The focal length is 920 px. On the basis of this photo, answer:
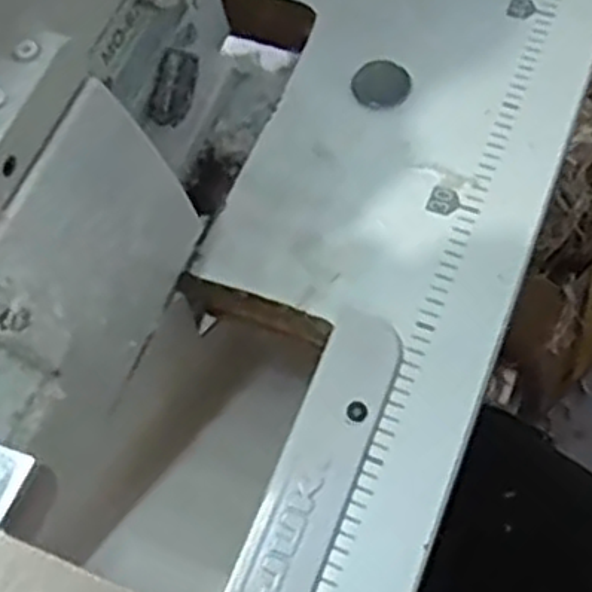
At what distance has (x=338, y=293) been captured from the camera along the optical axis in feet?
1.057

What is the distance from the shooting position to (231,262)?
330 mm

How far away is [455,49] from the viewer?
0.364 m

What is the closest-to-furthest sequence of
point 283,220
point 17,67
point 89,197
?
point 17,67, point 89,197, point 283,220

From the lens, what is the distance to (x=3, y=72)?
242 millimetres

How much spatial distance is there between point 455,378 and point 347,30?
0.499 feet

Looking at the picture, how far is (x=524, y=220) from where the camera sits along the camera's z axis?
0.326 m

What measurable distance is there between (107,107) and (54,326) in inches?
2.60

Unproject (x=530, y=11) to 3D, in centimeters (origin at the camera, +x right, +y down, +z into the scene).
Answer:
(9.5, -11.5, 36.5)

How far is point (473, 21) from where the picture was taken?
1.213 ft

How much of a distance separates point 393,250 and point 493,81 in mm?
84

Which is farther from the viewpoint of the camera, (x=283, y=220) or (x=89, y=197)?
(x=283, y=220)

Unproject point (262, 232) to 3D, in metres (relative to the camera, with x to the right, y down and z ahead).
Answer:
(-0.012, -0.023, 0.336)

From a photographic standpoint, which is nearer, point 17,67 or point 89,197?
point 17,67

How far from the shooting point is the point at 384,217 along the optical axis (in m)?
0.335

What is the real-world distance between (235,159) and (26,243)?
0.394 ft

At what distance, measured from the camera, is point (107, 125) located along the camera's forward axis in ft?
0.889

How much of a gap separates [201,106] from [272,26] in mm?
73

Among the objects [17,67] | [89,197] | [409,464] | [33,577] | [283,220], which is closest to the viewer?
[33,577]

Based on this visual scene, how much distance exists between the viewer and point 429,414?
30.3 cm

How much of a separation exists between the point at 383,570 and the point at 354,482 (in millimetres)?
27

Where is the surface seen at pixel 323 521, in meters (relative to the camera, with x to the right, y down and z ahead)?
(0.008, 0.069, 0.291)

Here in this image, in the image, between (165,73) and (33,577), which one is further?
(165,73)
